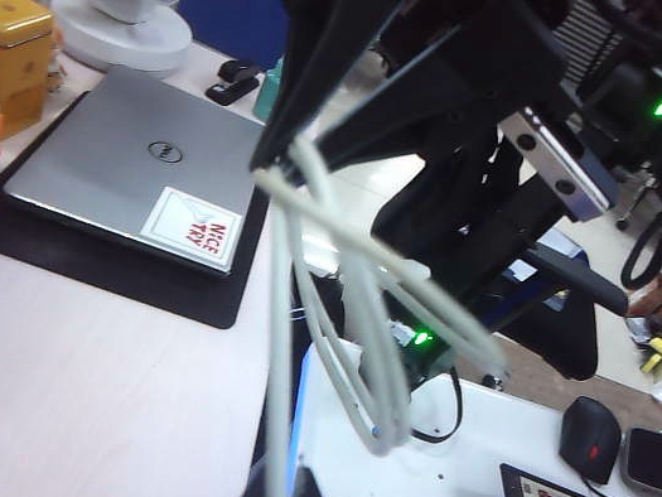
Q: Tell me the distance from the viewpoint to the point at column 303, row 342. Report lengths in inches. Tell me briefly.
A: Along the camera's viewing axis, the point at column 303, row 342 is 23.7 inches out.
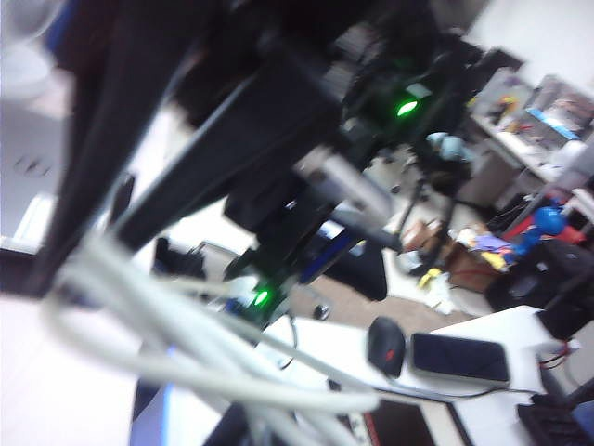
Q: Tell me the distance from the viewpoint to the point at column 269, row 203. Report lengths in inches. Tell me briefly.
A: Along the camera's viewing axis, the point at column 269, row 203 is 51.7 inches out.
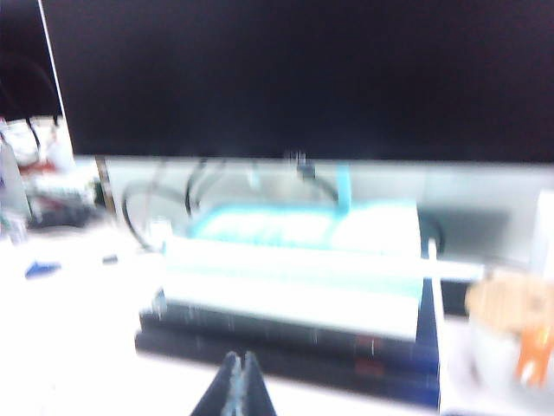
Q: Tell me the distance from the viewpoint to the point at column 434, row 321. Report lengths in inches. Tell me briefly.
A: Along the camera's viewing axis, the point at column 434, row 321 is 14.1 inches out.
